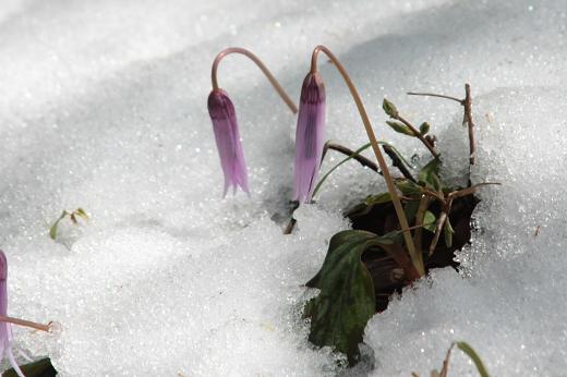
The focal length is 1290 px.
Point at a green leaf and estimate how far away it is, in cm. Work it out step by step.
Location: (344, 293)
Edge pixels: (334, 348), (357, 230)
Size in the image = sqrt((357 - 334)^2 + (348 - 230)^2) = 120 px
Actual size: about 4.1 cm
Distance = focal length * actual size / size in the image = 1290 * 4.1 / 120 = 44.1 cm
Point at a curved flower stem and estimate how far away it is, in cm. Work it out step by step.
Location: (378, 155)
Edge pixels: (324, 46), (424, 272)
Size in the image = sqrt((424 - 324)^2 + (272 - 46)^2) = 247 px
Actual size: about 8.7 cm
Distance = focal length * actual size / size in the image = 1290 * 8.7 / 247 = 45.4 cm
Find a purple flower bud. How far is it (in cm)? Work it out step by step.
Location: (309, 136)
Edge pixels: (303, 201), (315, 72)
Size in the image = sqrt((315 - 303)^2 + (201 - 72)^2) = 130 px
Actual size: about 4.5 cm
Distance = focal length * actual size / size in the image = 1290 * 4.5 / 130 = 44.7 cm
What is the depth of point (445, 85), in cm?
55.2
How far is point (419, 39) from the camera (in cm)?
60.7
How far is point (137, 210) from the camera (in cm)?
54.8
